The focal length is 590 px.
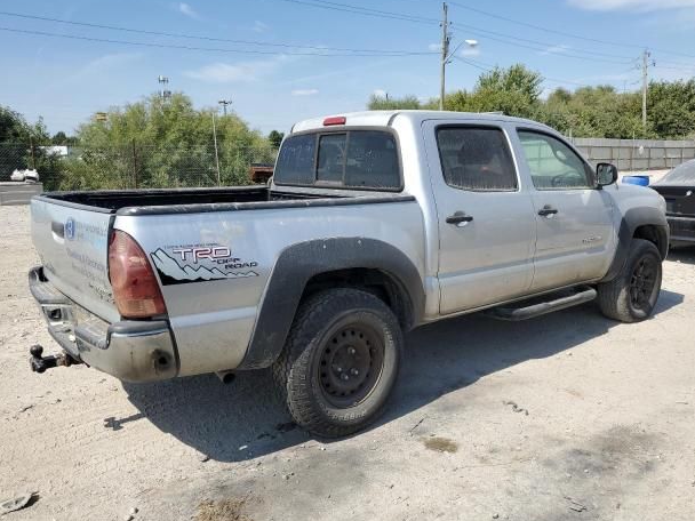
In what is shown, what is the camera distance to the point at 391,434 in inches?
142

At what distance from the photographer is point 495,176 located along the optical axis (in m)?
4.36

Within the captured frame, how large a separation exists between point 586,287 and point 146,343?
435 centimetres

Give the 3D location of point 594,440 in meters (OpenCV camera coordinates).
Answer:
(1.48, 1.07, 3.52)

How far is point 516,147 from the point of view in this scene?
4530 mm

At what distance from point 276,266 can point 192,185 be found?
19.5 meters

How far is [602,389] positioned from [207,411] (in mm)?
2801

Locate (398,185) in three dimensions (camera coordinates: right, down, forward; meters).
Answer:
(0.34, -0.50, 3.90)

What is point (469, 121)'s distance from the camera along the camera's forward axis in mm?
4295

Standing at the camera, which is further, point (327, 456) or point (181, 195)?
point (181, 195)

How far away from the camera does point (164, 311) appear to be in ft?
9.24

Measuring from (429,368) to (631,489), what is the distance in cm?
186

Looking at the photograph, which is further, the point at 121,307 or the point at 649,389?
the point at 649,389

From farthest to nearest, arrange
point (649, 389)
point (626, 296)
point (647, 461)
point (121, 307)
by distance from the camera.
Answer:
1. point (626, 296)
2. point (649, 389)
3. point (647, 461)
4. point (121, 307)

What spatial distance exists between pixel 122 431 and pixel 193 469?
67cm

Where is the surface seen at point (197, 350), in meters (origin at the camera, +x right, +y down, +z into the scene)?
(-0.75, 0.45, 2.94)

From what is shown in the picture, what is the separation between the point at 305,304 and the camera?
11.1ft

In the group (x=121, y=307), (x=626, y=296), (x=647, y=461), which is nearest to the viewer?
(x=121, y=307)

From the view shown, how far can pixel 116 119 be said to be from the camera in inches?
971

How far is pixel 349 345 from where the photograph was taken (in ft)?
11.7

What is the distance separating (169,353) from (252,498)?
0.84m

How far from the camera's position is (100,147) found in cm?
1975
